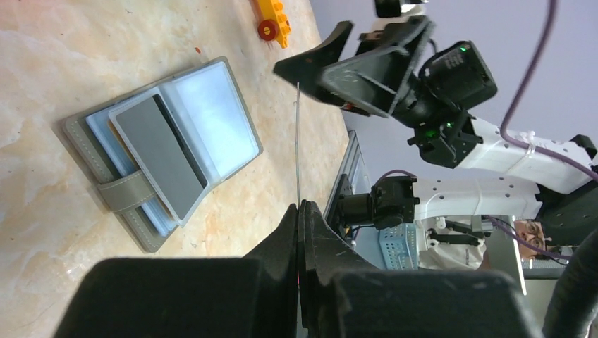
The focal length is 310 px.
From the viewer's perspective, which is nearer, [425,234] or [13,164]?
[13,164]

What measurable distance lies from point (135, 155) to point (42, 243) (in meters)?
0.068

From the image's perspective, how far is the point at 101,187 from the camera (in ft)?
0.618

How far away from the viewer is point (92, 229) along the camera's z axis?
0.610 feet

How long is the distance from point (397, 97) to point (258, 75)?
197 millimetres

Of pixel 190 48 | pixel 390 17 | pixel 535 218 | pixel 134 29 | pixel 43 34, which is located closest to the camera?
pixel 43 34

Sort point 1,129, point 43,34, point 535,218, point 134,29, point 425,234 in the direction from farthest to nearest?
point 425,234
point 535,218
point 134,29
point 43,34
point 1,129

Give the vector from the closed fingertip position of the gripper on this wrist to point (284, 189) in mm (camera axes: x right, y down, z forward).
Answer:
(-28, 9, 282)

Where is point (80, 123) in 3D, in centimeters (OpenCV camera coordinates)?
(-13.5, -2.7, 18.2)

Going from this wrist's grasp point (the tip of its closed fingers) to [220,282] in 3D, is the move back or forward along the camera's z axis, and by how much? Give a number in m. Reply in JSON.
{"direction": "back", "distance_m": 0.117}

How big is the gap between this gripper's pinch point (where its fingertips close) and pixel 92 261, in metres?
0.138

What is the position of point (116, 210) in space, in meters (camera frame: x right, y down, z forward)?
(-0.121, 0.027, 0.194)

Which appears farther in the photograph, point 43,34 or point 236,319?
point 43,34

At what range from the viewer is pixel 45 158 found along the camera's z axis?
16.8cm

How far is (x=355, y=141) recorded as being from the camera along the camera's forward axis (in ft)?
2.795

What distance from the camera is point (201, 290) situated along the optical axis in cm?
3.2

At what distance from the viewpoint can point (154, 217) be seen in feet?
0.701

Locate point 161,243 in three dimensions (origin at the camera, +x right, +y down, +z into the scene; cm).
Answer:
(-10.5, 5.5, 22.4)

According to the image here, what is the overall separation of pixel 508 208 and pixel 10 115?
593 millimetres

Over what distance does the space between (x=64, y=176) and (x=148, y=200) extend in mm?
48

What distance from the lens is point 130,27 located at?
0.761ft

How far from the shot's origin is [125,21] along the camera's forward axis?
0.227 metres

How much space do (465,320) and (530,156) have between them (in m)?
0.483

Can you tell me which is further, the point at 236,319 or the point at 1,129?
the point at 1,129

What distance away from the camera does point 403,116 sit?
0.375 meters

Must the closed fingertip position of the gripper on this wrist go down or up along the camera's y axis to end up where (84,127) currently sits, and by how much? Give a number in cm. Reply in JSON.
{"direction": "up", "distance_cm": 4.4}
